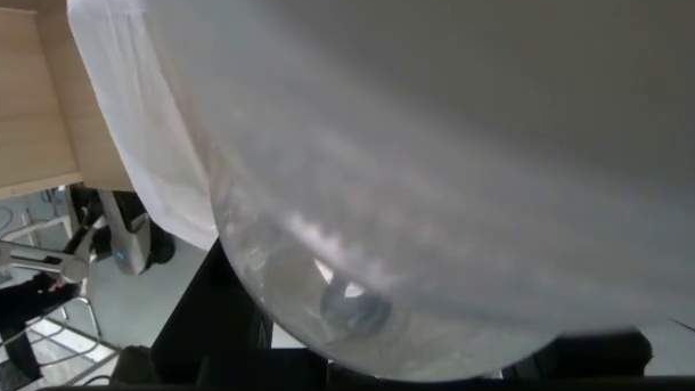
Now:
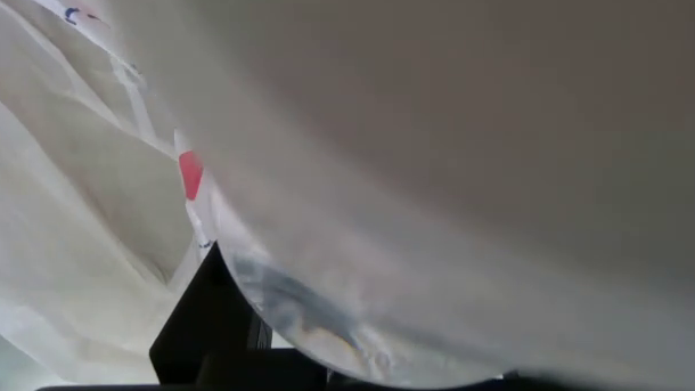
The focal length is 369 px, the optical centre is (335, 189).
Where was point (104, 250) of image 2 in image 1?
[193, 164]
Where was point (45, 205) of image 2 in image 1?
[170, 129]
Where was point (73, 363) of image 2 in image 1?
[162, 215]
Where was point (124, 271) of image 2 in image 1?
[201, 180]
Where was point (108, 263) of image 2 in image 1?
[194, 172]
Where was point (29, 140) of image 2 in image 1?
[171, 96]
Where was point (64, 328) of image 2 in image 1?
[162, 194]
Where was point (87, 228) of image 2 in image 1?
[188, 149]
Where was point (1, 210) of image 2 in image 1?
[150, 124]
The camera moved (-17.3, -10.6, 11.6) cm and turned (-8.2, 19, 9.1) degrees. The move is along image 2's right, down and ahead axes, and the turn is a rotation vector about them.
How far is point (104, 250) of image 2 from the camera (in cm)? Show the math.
In image 1: (193, 164)
Lens distortion: small
Corrected for the turn = (193, 164) rotated by (8.2, -19, -9.1) degrees = (13, 138)
Shift in y = 138 - 250 = -112 px
Pixels from centre = 138 - 189 = -51 px
Depth = (focal length × move down - pixels from centre × move ahead) / shift = (369 × (-10.6) - (-51) × 11.6) / (-112) = (-3911.4 - (-591.6)) / (-112) = -3319.8 / (-112) = 29.6 cm
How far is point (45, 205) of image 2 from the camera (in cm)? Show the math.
In image 1: (170, 129)
Lens distortion: small
Corrected for the turn = (170, 129) rotated by (8.2, -19, -9.1) degrees = (-36, 97)
Shift in y = 97 - 205 = -108 px
Pixels from centre = 97 - 189 = -92 px
Depth = (focal length × move down - pixels from centre × move ahead) / shift = (369 × (-10.6) - (-92) × 11.6) / (-108) = (-3911.4 - (-1067.2)) / (-108) = -2844.2 / (-108) = 26.3 cm
